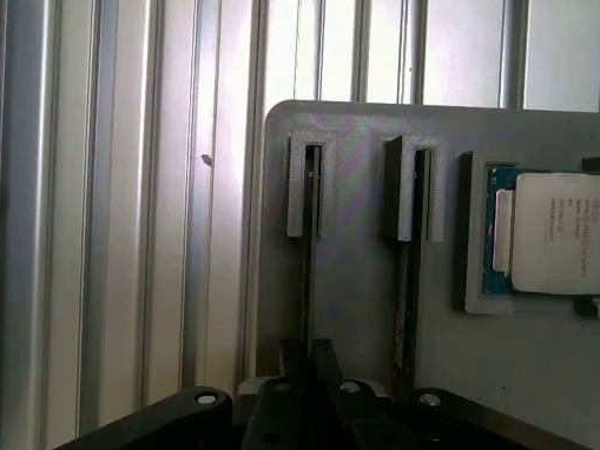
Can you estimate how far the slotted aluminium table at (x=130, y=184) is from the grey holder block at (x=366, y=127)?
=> 3.7 inches.
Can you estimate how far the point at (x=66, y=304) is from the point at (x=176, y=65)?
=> 4.1 inches.
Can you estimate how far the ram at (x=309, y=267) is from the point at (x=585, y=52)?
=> 5.4 inches.
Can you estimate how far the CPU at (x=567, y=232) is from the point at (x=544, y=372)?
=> 2.2 inches.
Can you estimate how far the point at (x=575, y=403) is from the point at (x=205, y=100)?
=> 7.2 inches.
